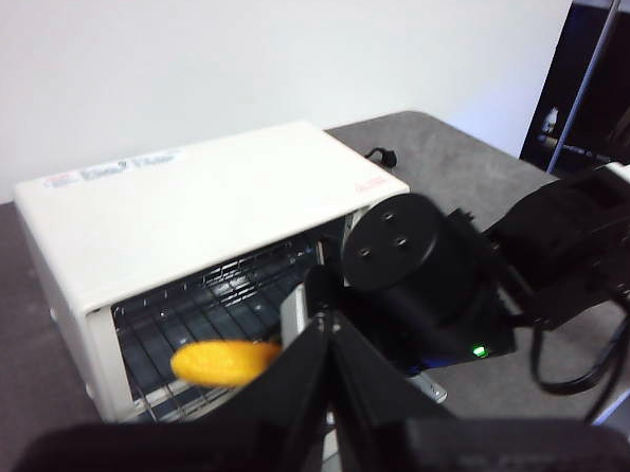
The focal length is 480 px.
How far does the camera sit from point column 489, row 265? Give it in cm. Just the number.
26.3
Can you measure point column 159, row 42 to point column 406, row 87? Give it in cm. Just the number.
62.6
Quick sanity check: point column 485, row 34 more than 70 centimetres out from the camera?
yep
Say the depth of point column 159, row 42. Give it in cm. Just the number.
79.9
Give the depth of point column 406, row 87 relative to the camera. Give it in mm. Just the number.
1194
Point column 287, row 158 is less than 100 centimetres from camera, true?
yep
